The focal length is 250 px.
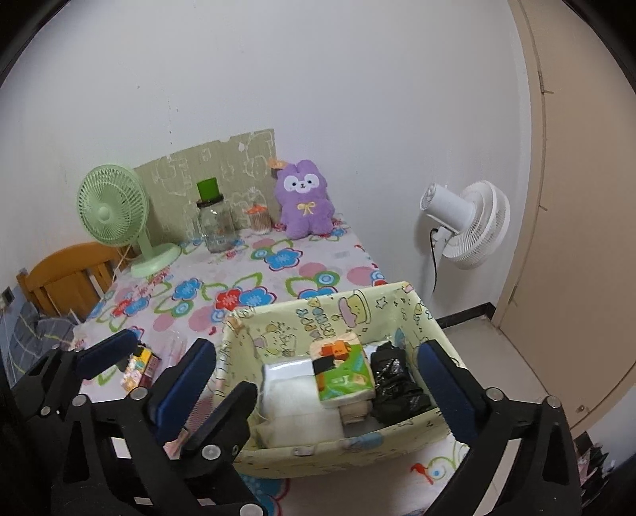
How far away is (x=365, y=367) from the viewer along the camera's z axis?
0.223 meters

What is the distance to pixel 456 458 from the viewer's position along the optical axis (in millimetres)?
158

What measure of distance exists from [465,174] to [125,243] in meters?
1.103

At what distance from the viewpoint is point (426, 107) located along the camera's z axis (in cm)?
59.3

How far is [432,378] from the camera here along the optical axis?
0.299 ft

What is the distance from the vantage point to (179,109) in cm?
49.8

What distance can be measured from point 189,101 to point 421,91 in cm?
69.8

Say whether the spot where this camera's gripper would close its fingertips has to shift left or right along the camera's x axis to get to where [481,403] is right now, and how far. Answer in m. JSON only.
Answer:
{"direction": "right", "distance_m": 0.054}

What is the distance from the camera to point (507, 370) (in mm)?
872

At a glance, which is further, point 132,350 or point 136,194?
point 136,194

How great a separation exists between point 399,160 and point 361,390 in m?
0.701

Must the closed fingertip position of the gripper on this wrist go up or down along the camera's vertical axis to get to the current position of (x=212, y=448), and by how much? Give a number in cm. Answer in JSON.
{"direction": "down", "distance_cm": 2.5}

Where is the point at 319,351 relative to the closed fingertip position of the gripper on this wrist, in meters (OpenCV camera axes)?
(0.003, 0.046, 0.116)

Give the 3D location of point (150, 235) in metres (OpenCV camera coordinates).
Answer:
(-0.549, -0.121, 0.676)

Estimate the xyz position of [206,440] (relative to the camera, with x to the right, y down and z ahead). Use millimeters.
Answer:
(-40, 62, 68)

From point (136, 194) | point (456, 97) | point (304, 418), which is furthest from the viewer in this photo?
point (456, 97)

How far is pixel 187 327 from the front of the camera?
37.3cm

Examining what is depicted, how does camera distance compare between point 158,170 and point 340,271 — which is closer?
point 340,271

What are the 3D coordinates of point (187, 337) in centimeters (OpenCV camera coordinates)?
(-21.1, 10.7, 35.2)

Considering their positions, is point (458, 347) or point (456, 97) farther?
point (458, 347)

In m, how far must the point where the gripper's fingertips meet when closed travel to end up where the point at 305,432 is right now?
0.123

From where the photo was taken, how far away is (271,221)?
2.353ft

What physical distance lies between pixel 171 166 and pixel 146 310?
0.432 metres

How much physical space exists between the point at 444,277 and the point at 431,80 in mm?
796

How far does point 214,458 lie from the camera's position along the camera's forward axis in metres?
0.059

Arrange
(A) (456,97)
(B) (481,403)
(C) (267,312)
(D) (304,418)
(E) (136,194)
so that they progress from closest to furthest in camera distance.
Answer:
(B) (481,403), (D) (304,418), (C) (267,312), (E) (136,194), (A) (456,97)

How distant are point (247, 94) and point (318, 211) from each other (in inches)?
15.50
